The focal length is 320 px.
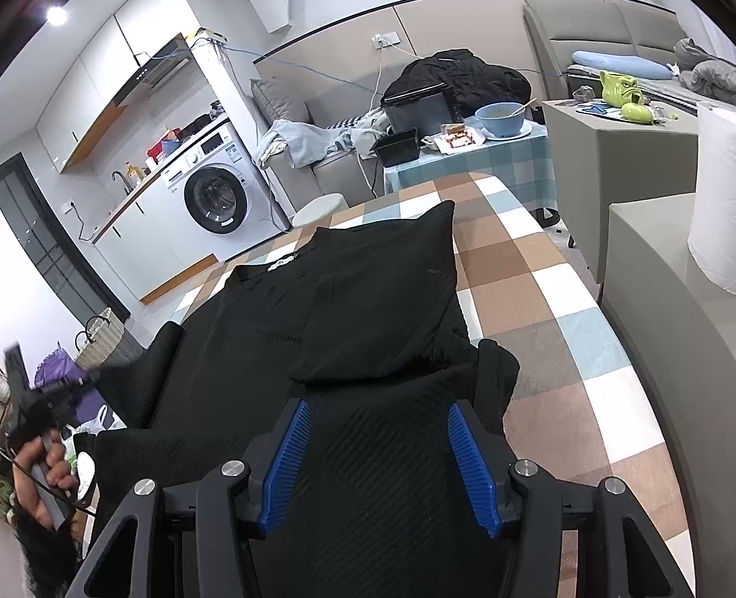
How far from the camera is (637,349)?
0.217 metres

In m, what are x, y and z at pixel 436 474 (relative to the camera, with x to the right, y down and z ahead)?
(0.041, 0.103, 0.162)

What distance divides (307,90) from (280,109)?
426 mm

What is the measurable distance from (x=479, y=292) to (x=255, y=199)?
1.925 m

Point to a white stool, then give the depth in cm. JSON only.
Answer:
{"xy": [321, 207], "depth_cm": 153.9}

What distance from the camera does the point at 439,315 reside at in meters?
0.254

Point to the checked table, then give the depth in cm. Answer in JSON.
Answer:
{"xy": [529, 294], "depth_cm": 25.8}

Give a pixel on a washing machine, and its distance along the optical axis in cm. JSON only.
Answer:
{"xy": [215, 197], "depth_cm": 191.1}

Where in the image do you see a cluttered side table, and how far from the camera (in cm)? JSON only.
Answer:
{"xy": [473, 155], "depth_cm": 88.4}

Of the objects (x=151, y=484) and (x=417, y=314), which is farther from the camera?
(x=417, y=314)

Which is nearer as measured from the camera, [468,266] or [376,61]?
[468,266]

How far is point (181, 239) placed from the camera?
6.966 ft

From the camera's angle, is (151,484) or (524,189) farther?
(524,189)

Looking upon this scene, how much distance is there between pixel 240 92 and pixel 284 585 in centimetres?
213.7

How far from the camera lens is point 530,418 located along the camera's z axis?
179 mm

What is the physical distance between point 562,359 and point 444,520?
143mm

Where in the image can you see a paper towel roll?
(730, 202)

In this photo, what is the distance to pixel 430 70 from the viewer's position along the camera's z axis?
1.378 metres

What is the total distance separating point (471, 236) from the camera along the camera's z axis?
0.360 metres

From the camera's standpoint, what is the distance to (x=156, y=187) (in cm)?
184.1

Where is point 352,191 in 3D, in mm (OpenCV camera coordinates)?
(-87, -577, 1621)

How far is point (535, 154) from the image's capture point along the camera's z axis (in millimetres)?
841

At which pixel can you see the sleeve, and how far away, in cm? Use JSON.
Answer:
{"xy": [143, 366], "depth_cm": 42.1}
